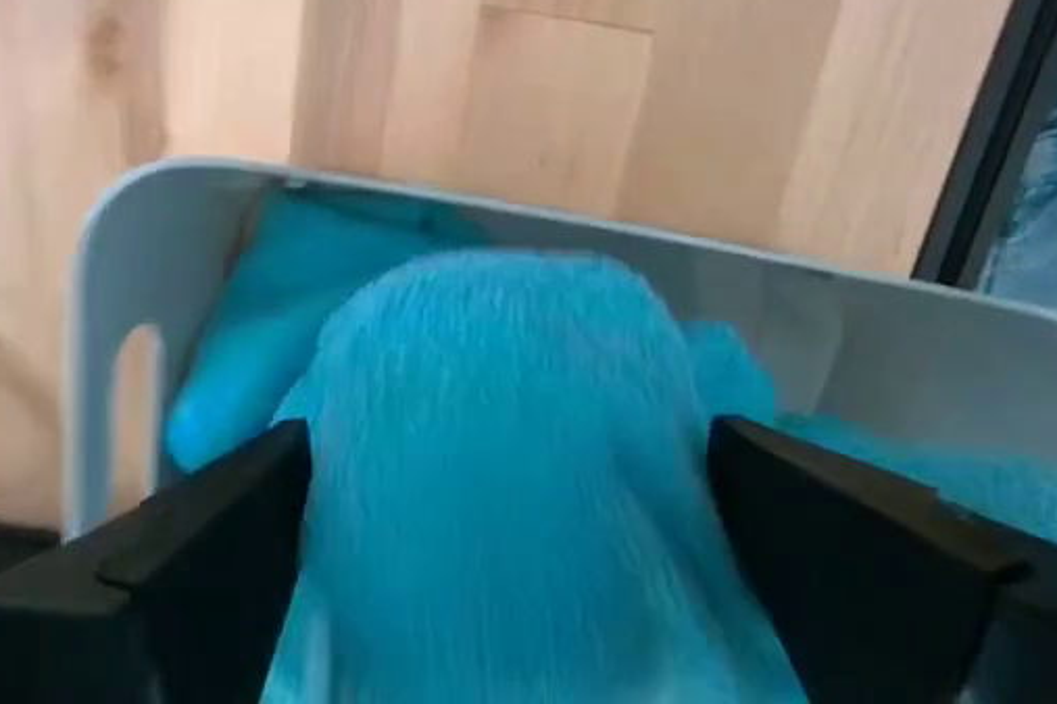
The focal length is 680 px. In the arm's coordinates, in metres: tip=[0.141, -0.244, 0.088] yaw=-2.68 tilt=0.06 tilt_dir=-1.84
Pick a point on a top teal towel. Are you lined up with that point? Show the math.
Top teal towel: at (501, 371)
Going straight down, the gripper lands at: (508, 453)
Offset right in the picture: about -0.002 m
Offset up in the picture: about 0.017 m
Picture right, in the arm's axes = (cos(yaw), sin(yaw)) = (cos(-2.68), sin(-2.68)) = (-0.895, -0.445)
Picture up, in the arm's axes = (-sin(yaw), cos(yaw)) = (0.445, -0.895)
Move = offset right * picture right + offset up * picture up = -0.002 * (-0.895, -0.445) + 0.017 * (0.445, -0.895) = (0.009, -0.014) m
New position = tip + move = (0.141, -0.244) + (0.009, -0.014) = (0.150, -0.258) m
Length of the move = sqrt(0.009^2 + (-0.014)^2) = 0.017 m
Lined up (within 0.02 m)? 0.017 < 0.02, so yes
